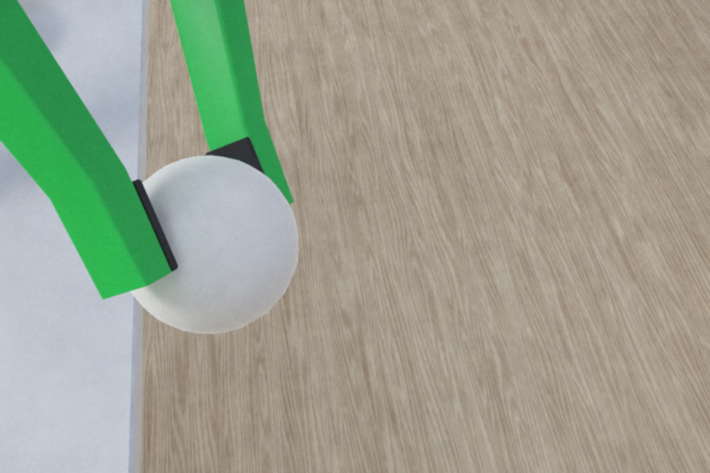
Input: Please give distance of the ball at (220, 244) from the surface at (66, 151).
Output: About 0.04 m apart.
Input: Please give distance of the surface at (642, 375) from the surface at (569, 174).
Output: About 0.56 m apart.
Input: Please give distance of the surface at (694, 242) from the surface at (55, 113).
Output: About 1.88 m apart.
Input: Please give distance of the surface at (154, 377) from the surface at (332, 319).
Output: About 0.37 m apart.
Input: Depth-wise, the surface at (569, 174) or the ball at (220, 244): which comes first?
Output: It's the ball at (220, 244).
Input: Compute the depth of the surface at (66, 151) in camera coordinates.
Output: That's 0.16 m.
